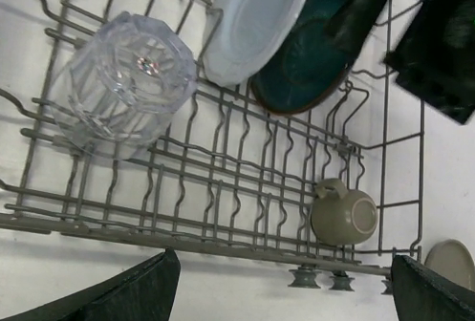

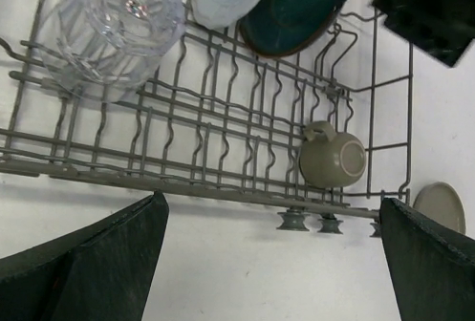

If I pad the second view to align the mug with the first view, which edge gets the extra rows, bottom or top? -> Top.
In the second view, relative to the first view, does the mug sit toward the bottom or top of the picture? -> Top.
